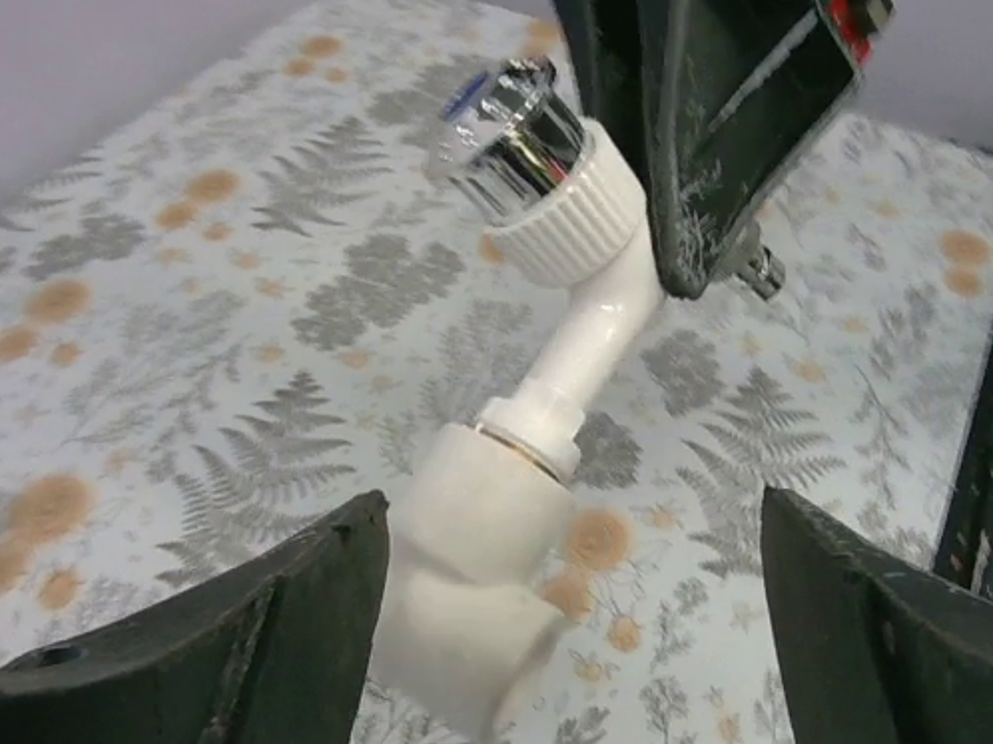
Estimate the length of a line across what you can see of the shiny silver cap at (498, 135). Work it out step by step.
Real span ≈ 3.2 cm
Edge pixels: (470, 80), (533, 205)
Span in the image = √((533 - 470)² + (205 - 80)²) = 140 px
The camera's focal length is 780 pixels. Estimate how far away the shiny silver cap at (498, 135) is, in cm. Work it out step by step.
Distance from the camera = focal length × real span / span in the image = 780 × 3.2 / 140 = 17.8 cm
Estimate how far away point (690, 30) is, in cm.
18.7
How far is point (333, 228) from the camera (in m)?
0.593
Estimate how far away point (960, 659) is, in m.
0.072
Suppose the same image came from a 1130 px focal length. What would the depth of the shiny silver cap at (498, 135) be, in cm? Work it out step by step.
Distance from the camera = focal length × real span / span in the image = 1130 × 3.2 / 140 = 25.8 cm
